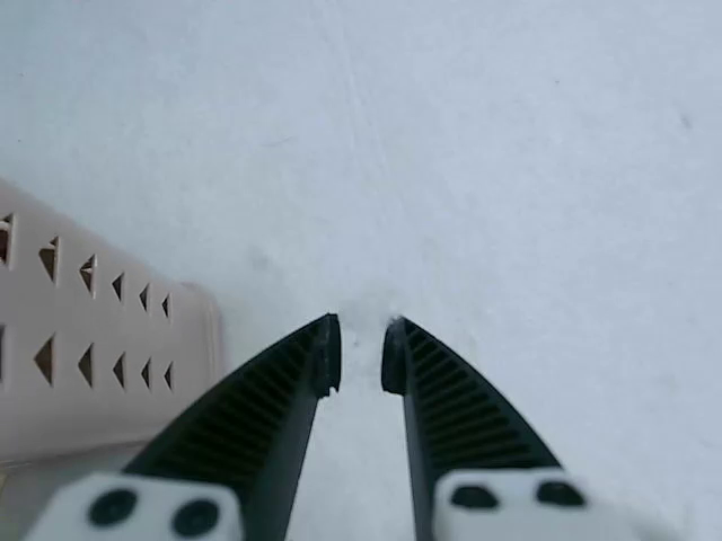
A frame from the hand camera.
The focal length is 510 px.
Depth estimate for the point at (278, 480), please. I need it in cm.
I'd say 9.4 cm.
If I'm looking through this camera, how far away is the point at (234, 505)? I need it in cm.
Approximately 7.4 cm.
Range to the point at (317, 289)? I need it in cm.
Close to 24.2 cm.
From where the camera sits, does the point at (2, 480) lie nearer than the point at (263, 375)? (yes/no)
no
